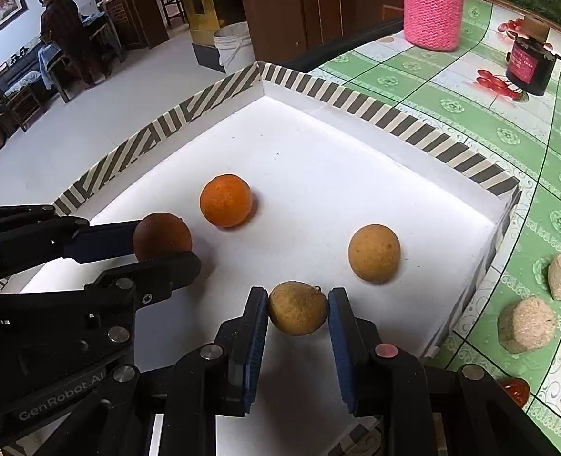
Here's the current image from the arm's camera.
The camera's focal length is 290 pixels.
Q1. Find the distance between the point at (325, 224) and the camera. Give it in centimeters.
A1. Looks like 16.4 cm.

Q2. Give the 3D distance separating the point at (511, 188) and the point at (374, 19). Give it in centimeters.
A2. Approximately 128.7 cm.

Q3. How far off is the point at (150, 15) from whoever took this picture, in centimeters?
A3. Close to 251.3 cm.

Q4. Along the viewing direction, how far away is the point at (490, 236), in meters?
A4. About 0.135 m from the camera.

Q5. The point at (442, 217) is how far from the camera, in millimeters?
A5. Maybe 153 mm.

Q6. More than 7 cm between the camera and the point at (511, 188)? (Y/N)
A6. Y

